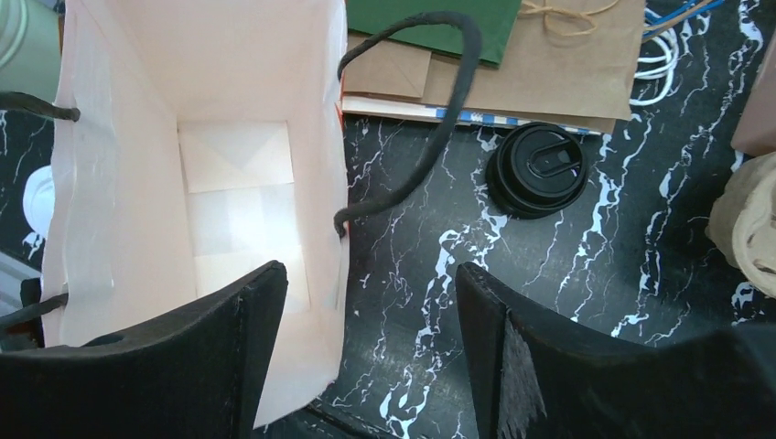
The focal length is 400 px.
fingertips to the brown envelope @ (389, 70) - 306 millimeters
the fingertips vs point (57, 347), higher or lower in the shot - higher
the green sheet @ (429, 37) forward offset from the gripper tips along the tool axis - 310 millimeters
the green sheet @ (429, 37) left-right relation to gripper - right
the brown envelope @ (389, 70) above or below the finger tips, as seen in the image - above
